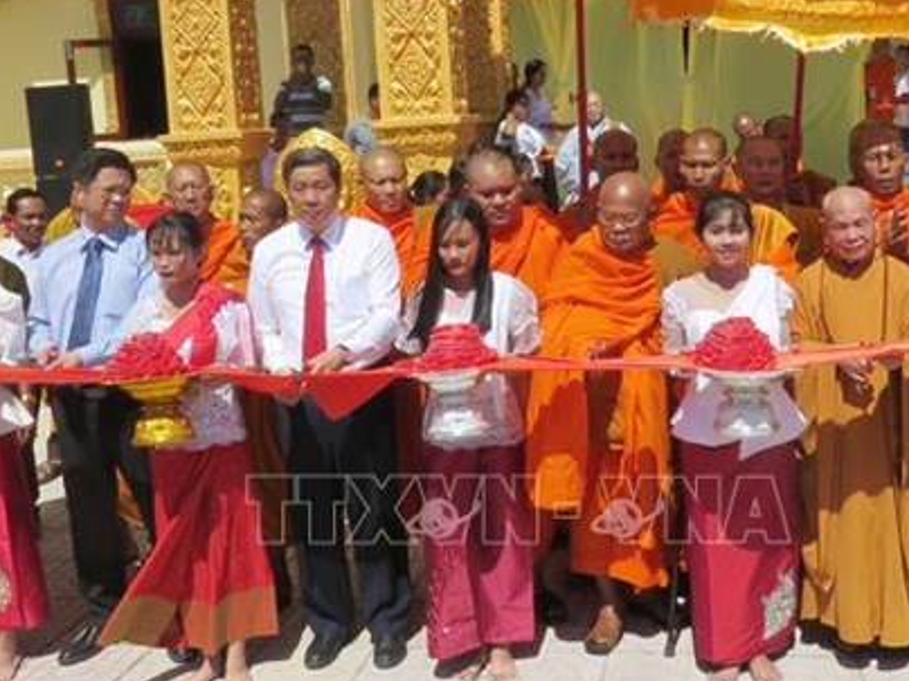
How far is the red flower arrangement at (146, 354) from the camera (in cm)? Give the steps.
Opposite edges: (105, 369), (183, 357)
Physical size ≈ 23.8 cm
Size in pixels = sqrt((183 - 105)^2 + (369 - 357)^2) = 79 px
Focal length ≈ 1240 px
Depth = focal length * physical size / size in pixels = 1240 * 23.8 / 79 = 373.6 cm
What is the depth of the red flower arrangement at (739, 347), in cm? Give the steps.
Opposite edges: (691, 352), (777, 352)
Physical size ≈ 25.0 cm
Size in pixels = 777 - 691 = 86 px
Depth = focal length * physical size / size in pixels = 1240 * 25.0 / 86 = 360.5 cm
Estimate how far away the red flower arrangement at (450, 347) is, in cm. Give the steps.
Opposite edges: (411, 363), (497, 354)
Physical size ≈ 25.9 cm
Size in pixels = sqrt((497 - 411)^2 + (363 - 354)^2) = 86 px
Depth = focal length * physical size / size in pixels = 1240 * 25.9 / 86 = 373.4 cm
